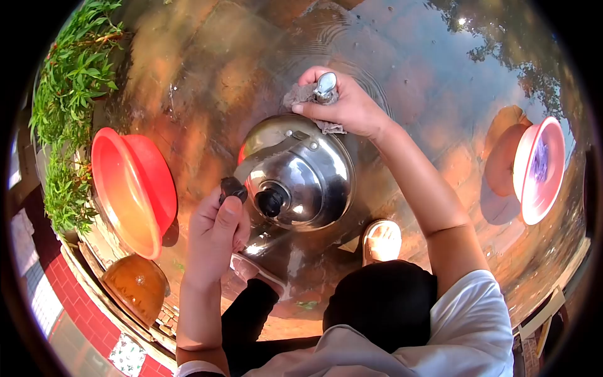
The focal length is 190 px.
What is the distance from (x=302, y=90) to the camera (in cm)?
20.5

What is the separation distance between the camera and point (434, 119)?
1.181 feet

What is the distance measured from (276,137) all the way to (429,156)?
1.274ft

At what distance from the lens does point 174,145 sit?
0.52m

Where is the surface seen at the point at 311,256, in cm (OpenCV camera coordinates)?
(2.9, 20.3, 62.1)

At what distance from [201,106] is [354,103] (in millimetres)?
442

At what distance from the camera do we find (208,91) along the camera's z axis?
0.42 meters

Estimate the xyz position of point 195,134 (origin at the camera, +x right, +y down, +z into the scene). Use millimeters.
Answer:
(-321, -180, 491)

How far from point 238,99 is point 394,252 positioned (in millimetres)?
601

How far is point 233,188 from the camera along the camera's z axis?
0.17 metres

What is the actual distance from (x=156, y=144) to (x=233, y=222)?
0.63 metres

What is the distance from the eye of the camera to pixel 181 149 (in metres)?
0.52

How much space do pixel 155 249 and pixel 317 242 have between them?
21.72 inches

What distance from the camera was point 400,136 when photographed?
22.4 centimetres

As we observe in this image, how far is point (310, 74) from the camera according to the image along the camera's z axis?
0.664 feet

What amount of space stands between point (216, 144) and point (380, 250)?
0.55 metres

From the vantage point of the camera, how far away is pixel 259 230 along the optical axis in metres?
0.30

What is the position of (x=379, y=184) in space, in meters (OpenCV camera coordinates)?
(0.196, -0.028, 0.467)
